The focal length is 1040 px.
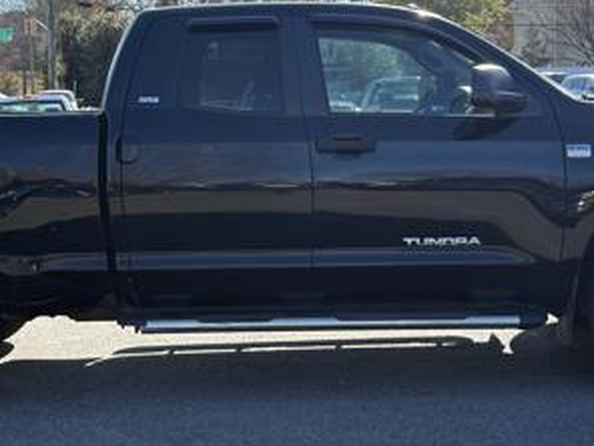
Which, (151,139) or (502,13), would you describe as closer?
(151,139)

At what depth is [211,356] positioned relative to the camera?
21.1 ft

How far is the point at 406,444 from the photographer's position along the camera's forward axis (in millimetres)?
4834

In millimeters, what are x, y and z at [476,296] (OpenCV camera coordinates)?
(932, 375, 5539)

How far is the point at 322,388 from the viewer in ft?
18.8

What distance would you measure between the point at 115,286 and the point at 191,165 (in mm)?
751

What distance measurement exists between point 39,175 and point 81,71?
55932 mm

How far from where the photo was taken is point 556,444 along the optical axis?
15.8 ft

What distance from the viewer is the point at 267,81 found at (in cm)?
541

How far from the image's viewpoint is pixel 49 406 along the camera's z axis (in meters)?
5.51

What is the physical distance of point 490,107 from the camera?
529cm

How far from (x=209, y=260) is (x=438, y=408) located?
1365 mm

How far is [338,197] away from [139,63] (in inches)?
49.4

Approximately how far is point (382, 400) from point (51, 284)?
181 centimetres

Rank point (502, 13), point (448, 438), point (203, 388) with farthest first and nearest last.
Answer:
1. point (502, 13)
2. point (203, 388)
3. point (448, 438)

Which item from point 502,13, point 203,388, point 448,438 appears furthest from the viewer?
point 502,13

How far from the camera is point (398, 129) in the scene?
5.35 meters

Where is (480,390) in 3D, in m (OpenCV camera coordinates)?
(0.97, 0.88, 5.68)

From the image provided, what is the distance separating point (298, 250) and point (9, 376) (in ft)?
6.60

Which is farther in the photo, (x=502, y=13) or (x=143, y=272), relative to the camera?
(x=502, y=13)

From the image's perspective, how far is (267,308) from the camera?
5494 millimetres

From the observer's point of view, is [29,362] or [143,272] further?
[29,362]

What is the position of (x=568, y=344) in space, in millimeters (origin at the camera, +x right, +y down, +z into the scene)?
(1579, 697, 6248)
